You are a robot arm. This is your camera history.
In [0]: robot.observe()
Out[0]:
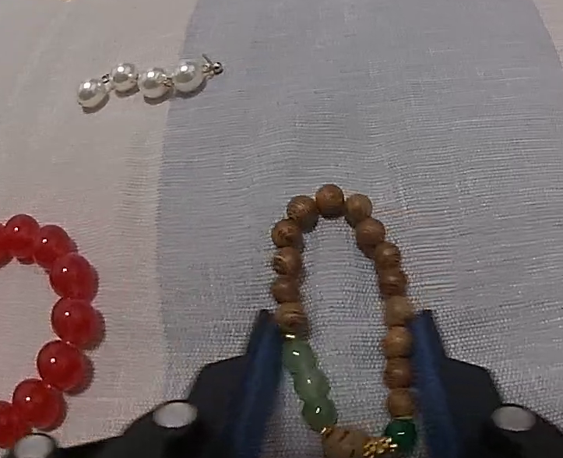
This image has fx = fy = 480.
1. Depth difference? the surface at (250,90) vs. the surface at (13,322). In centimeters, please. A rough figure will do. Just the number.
3
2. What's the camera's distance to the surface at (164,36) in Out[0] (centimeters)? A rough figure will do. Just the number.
18
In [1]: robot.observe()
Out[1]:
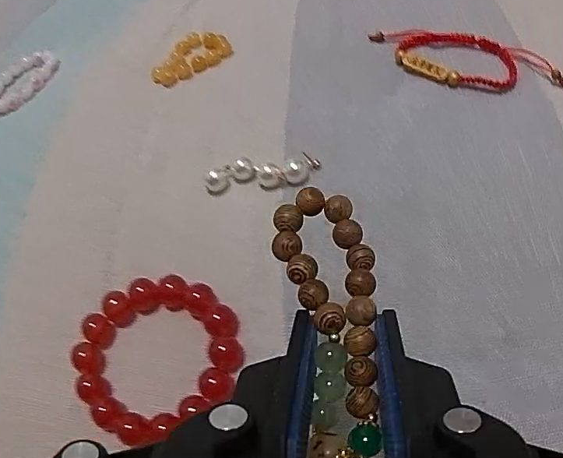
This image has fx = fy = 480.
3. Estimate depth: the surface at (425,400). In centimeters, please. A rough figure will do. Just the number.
8
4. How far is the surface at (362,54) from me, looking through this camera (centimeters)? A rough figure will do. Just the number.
28
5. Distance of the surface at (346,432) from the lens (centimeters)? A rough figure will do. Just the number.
11
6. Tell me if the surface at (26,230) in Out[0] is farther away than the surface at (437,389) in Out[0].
Yes
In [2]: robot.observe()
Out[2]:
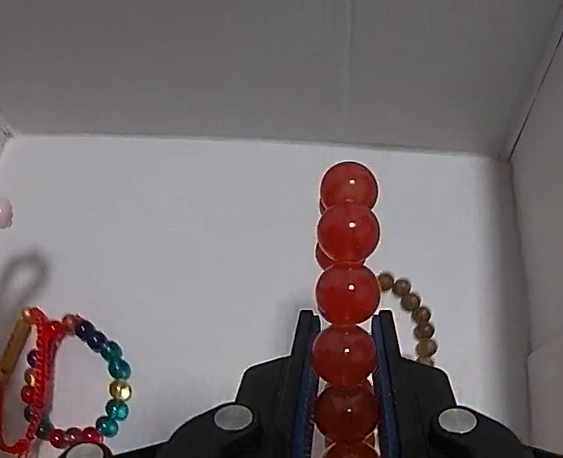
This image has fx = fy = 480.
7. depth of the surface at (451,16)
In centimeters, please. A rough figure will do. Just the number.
17
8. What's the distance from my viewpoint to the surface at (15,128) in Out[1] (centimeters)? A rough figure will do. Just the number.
30
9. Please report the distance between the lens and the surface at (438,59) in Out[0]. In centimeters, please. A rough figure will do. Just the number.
16
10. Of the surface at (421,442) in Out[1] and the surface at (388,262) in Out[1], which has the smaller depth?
surface at (421,442) in Out[1]
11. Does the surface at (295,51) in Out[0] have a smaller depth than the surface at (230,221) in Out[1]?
Yes
